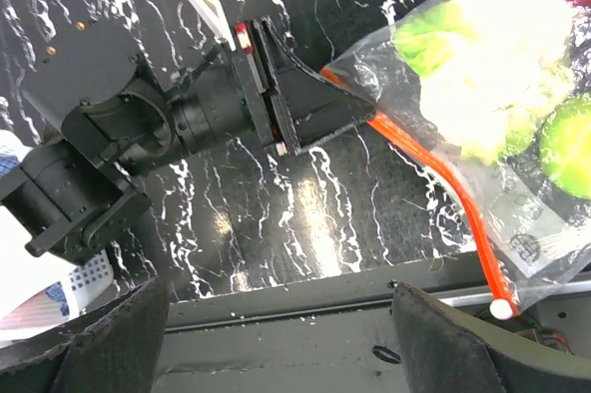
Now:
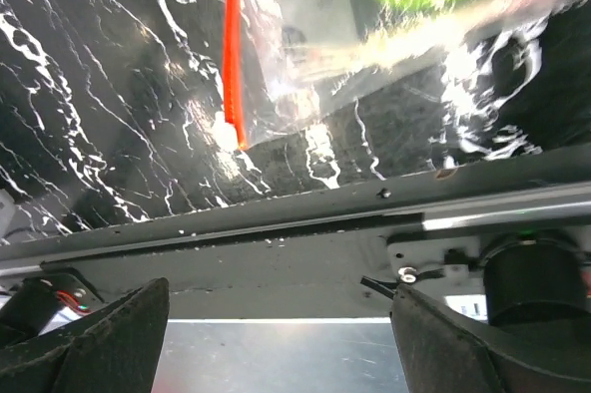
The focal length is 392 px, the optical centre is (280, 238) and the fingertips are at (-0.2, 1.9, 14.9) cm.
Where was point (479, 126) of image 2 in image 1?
[452, 226]
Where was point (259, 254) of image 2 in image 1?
[292, 332]
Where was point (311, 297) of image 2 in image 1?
[330, 380]
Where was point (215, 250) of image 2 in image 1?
[257, 327]
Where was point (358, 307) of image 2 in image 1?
[369, 389]
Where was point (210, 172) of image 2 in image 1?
[270, 256]
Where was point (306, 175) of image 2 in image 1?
[338, 260]
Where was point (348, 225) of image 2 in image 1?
[366, 307]
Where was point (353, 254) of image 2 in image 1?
[368, 334]
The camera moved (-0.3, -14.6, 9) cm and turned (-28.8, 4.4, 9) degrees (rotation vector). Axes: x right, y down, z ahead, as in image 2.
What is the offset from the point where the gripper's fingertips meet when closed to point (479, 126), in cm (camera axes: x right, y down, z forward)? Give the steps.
Match in image 1: (452, 226)
Lens distortion: small
Without the rotation = (452, 226) rotated by (28.8, -4.4, -9) degrees = (422, -19)
Parallax in y = -19 - 126 = -145 px
Pixels from centre = -19 - 238 = -257 px
Depth = (focal length * move down - pixels from centre * move ahead) / parallax = (392 * (-14.6) - (-257) * 9) / (-145) = (-5723.2 - (-2313)) / (-145) = -3410.2 / (-145) = 23.5 cm
Right of the camera ~ 12.1 cm
Down from the camera ~ -6.8 cm
Offset = (right, down, depth) - fingertips = (12.1, -6.8, 23.5) - (-0.2, 1.9, 14.9) = (12.3, -8.7, 8.6) cm
Is that point where the fingertips would close? no
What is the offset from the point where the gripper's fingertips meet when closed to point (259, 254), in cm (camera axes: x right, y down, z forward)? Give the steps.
Match in image 1: (292, 332)
Lens distortion: small
Without the rotation = (292, 332) rotated by (28.8, -4.4, -9) degrees = (260, 131)
Parallax in y = 131 - 254 = -123 px
Pixels from centre = 131 - 238 = -107 px
Depth = (focal length * move down - pixels from centre * move ahead) / parallax = (392 * (-14.6) - (-107) * 9) / (-123) = (-5723.2 - (-963)) / (-123) = -4760.2 / (-123) = 38.7 cm
Right of the camera = (x - centre x) * depth / focal length = (259 - 280) * 38.7 / 392 = -2.1 cm
Down from the camera = (y - centre y) * depth / focal length = (254 - 238) * 38.7 / 392 = 1.6 cm
Offset = (right, down, depth) - fingertips = (-2.1, 1.6, 38.7) - (-0.2, 1.9, 14.9) = (-1.9, -0.3, 23.8) cm
Is that point where the fingertips would close? no
